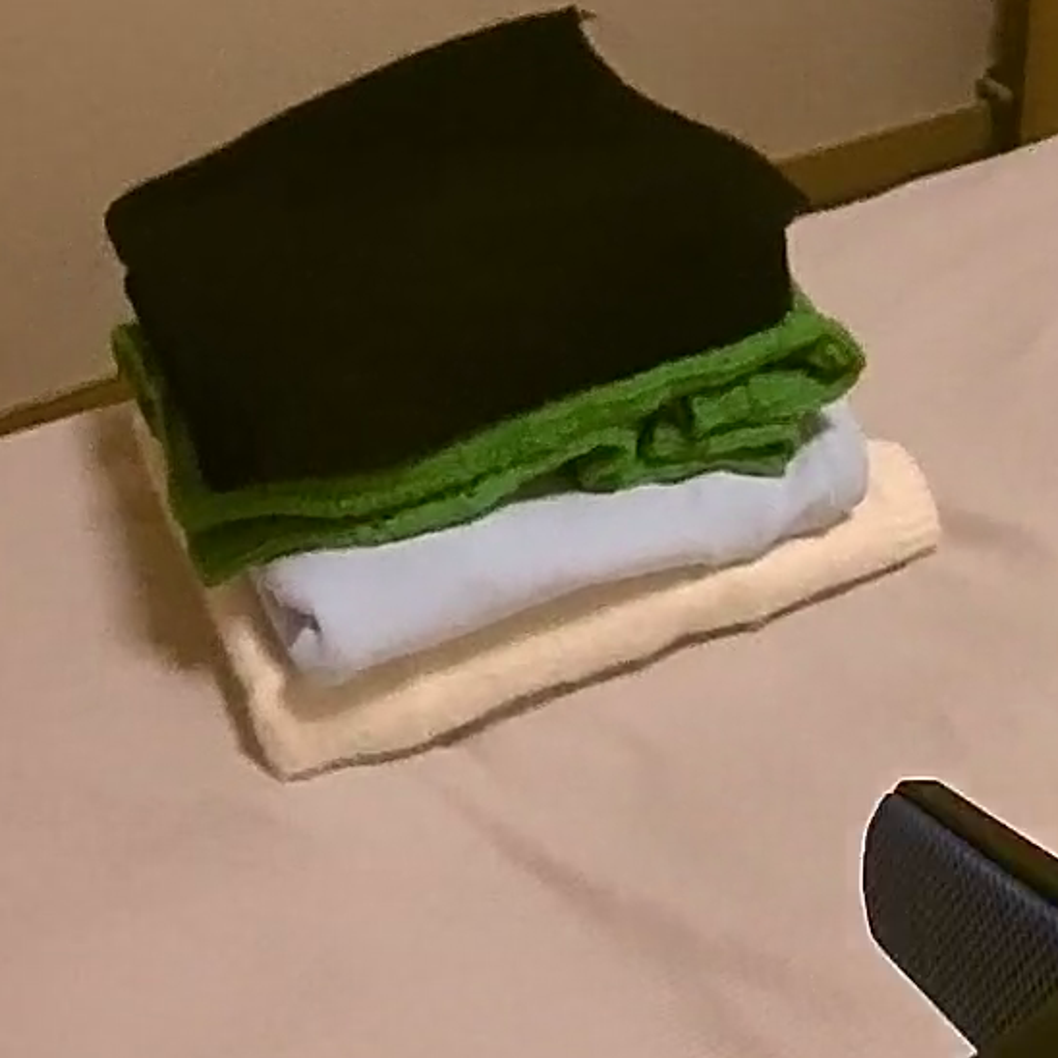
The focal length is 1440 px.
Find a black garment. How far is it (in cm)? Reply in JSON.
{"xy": [470, 236], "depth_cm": 57.6}
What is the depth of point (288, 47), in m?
1.601
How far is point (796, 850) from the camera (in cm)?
54.5
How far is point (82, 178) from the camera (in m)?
1.603
